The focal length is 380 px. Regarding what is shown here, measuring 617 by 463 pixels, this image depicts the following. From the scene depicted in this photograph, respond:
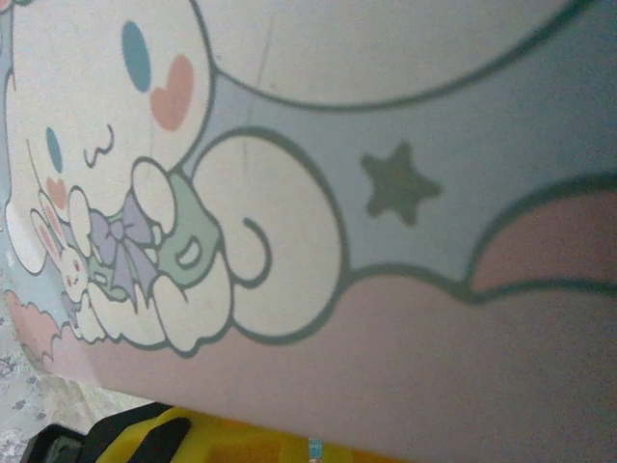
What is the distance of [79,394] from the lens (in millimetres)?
354

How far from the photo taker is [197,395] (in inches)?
3.52

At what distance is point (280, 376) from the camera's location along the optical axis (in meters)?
0.072

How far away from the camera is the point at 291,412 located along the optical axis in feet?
0.231

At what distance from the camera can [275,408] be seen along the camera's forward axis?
73 millimetres

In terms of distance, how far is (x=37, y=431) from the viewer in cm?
51.5

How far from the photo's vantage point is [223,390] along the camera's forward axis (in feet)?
0.272

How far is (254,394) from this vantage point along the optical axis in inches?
3.02
